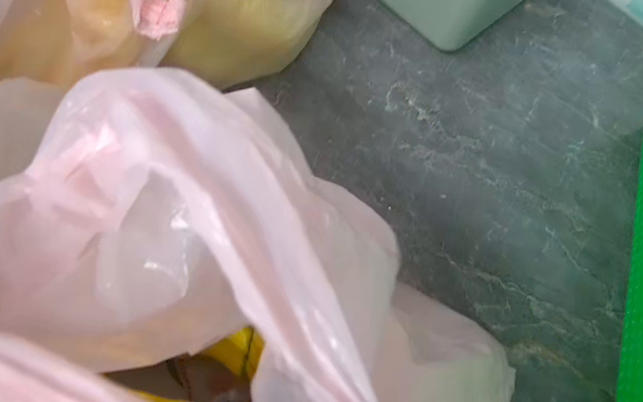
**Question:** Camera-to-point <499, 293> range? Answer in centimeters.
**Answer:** approx. 37.8 centimetres

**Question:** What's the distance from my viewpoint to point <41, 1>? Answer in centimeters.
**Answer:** approx. 27.9 centimetres

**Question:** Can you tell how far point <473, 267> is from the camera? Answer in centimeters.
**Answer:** approx. 38.3 centimetres

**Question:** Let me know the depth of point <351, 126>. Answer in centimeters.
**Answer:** approx. 41.2 centimetres

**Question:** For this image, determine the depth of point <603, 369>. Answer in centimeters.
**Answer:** approx. 37.0 centimetres

